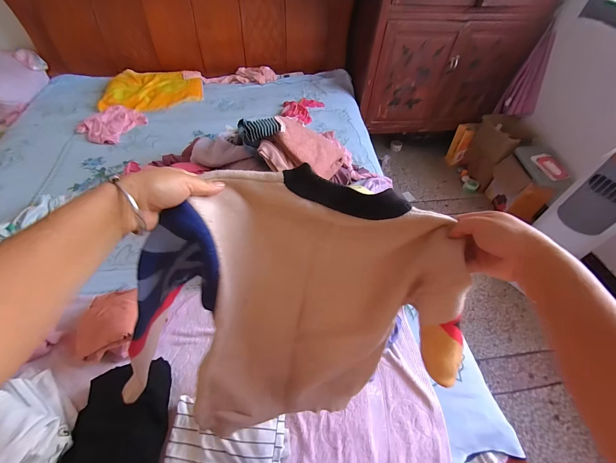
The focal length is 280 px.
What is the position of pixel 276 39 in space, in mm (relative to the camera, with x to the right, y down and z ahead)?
(-227, -1370, 2002)

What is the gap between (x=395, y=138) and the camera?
103.00 inches

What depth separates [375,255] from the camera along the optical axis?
0.430 metres

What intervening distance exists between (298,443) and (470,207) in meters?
1.944

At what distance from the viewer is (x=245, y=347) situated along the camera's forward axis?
47.5 centimetres

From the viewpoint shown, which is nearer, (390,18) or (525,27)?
(390,18)

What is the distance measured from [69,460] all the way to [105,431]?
8.0 cm

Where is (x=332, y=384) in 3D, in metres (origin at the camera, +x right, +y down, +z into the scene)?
(0.054, 0.333, 0.609)

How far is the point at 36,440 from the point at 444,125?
9.086 feet

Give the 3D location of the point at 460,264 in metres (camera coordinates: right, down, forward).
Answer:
(0.187, 0.040, 0.343)

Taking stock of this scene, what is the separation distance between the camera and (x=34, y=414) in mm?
629

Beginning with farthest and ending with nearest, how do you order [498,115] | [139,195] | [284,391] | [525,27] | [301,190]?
[498,115] > [525,27] > [284,391] > [301,190] > [139,195]

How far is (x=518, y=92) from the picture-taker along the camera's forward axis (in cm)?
209.7

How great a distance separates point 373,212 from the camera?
14.85 inches

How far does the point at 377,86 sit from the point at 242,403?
6.820 ft

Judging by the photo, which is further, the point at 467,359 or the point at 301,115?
the point at 301,115

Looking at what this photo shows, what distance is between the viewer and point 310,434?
2.299ft

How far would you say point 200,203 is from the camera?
1.091 feet

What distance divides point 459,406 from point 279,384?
52.5cm

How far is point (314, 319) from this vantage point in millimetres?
536

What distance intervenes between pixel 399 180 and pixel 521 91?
42.32 inches

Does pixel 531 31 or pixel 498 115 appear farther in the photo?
pixel 498 115

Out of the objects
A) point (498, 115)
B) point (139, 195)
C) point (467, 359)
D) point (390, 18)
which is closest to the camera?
point (139, 195)
